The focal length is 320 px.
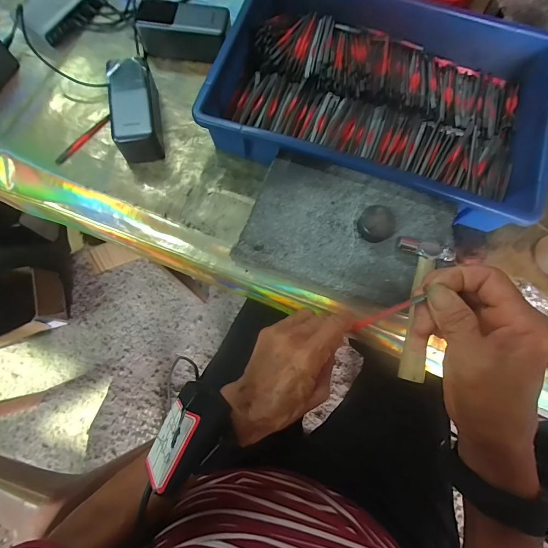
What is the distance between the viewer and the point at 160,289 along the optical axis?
93.6 cm

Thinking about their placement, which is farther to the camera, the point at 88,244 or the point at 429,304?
the point at 88,244

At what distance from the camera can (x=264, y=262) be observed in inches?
14.22

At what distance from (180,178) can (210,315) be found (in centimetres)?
56.1

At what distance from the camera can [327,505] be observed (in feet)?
0.987

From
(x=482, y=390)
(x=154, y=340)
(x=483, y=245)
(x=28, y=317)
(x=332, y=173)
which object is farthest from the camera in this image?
(x=154, y=340)

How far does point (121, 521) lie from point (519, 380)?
0.291 metres

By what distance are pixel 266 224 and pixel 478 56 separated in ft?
1.376

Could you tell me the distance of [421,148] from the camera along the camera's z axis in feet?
1.394

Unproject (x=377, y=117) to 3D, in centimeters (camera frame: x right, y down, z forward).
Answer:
(13.9, -21.1, 43.0)

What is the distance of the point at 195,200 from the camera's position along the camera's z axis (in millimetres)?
431

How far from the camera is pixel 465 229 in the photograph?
42.7 centimetres

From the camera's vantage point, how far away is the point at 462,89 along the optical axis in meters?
0.478

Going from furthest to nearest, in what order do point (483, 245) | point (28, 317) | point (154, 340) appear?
point (154, 340), point (28, 317), point (483, 245)

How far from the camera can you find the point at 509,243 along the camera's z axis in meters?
0.431

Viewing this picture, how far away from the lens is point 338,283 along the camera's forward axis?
35.4cm

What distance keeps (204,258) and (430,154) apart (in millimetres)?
333

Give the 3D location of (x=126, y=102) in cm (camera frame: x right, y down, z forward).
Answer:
(-18.9, -21.9, 40.8)

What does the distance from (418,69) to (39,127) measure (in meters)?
0.553

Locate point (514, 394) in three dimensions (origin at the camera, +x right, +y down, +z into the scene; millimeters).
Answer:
(133, 67, 177)

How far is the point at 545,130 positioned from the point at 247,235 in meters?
0.383

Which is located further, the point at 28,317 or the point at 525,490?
the point at 28,317

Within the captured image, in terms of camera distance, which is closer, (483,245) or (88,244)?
(483,245)
